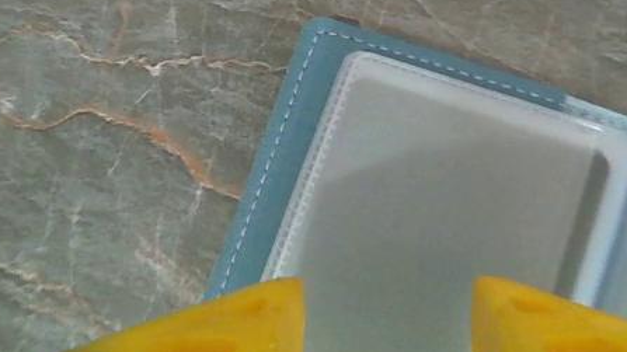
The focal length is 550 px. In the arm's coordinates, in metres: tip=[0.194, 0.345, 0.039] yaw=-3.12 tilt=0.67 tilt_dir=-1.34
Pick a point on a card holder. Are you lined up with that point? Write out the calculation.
Card holder: pixel (438, 187)
Where the gripper would land if it went straight down: (404, 287)
Offset right in the image ≈ 0.007 m
Offset up in the image ≈ 0.021 m
Image right, in the arm's axes = (cos(yaw), sin(yaw)) = (cos(-3.12), sin(-3.12)) = (-1.000, -0.022)
Image up, in the arm's axes = (-sin(yaw), cos(yaw)) = (0.022, -1.000)
Move = offset right × image right + offset up × image up = 0.007 × (-1.000, -0.022) + 0.021 × (0.022, -1.000) = (-0.007, -0.021) m
Goal = tip + move = (0.194, 0.345) + (-0.007, -0.021) = (0.187, 0.324) m
Length of the move = √((-0.007)² + (-0.021)²) = 0.022 m
Lined up (within 0.02 m)? 0.022 ≥ 0.02, so no
